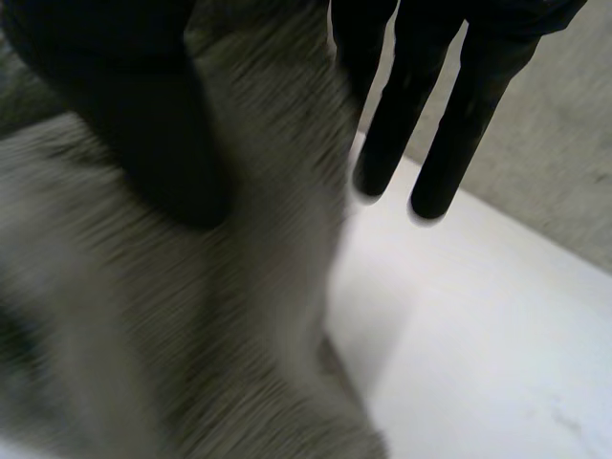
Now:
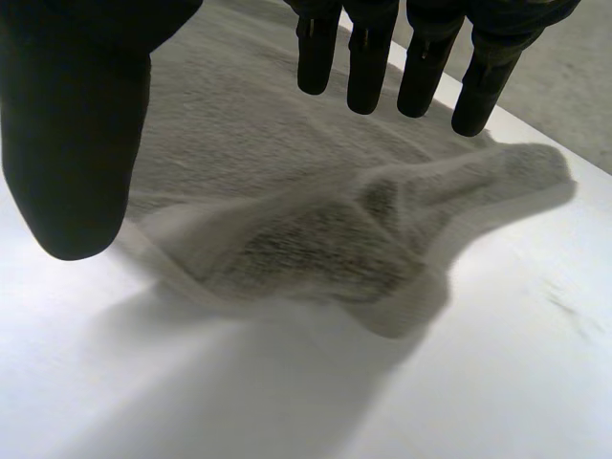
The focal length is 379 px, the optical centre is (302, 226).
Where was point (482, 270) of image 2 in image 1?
[486, 393]
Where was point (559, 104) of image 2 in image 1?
[503, 181]
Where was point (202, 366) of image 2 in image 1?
out of view
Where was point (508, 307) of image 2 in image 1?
[521, 437]
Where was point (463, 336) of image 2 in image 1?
out of view
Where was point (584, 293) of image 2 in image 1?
[578, 397]
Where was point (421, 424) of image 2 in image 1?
out of view
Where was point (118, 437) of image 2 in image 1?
out of view
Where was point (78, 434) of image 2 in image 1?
out of view
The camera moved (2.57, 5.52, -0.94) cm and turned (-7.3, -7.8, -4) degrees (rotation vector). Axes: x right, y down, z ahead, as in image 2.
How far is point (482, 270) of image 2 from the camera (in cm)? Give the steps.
Match in image 1: (486, 393)
Lens distortion: small
Corrected for the turn = (486, 393) rotated by (7.3, 7.8, 4) degrees = (532, 363)
Parallax in y = 363 - 270 = 93 px
Pixels from centre = 363 - 226 = 137 px
Depth = (focal length * move down - pixels from centre * move ahead) / parallax = (379 * 5.52 - 137 * (-0.94)) / 93 = (2092.08 - (-128.78)) / 93 = 2220.86 / 93 = 23.9 cm
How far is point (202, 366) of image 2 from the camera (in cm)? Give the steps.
Match in image 1: out of view, so can't triangulate
Estimated depth ~ 13.7 cm
